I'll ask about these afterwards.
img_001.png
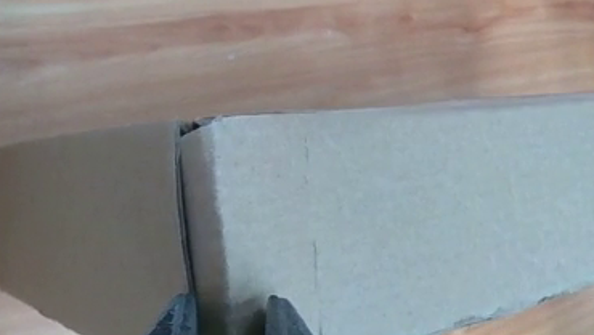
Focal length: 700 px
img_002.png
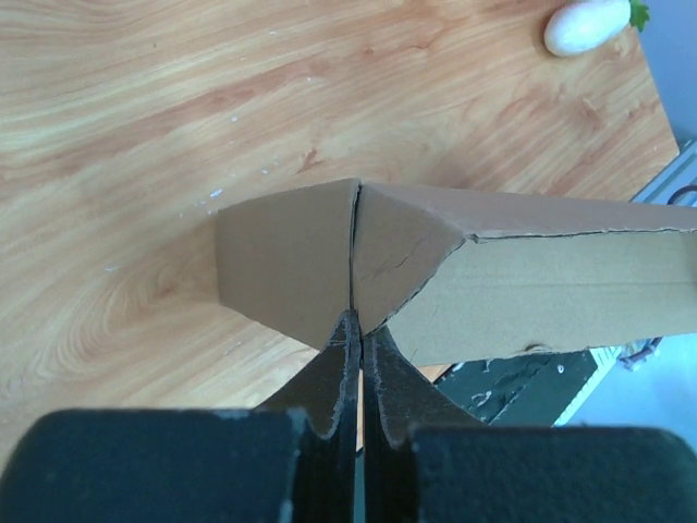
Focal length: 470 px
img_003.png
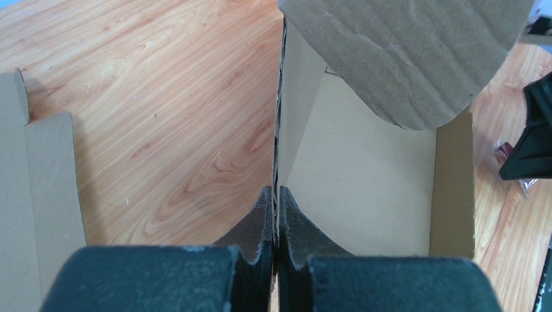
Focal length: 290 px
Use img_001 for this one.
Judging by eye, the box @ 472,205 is 18.9 centimeters from the camera.
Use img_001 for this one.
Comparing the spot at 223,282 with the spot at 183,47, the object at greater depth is the spot at 183,47.
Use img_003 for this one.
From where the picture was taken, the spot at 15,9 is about 35.9 centimeters away.
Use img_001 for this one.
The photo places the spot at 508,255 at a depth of 19.6 centimeters.
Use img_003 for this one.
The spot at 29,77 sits 32.5 centimeters from the camera.
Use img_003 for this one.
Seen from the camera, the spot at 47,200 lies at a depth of 26.0 centimeters.
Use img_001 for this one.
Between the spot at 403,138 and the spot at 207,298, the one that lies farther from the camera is the spot at 403,138.
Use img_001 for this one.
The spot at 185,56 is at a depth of 35.2 centimeters.
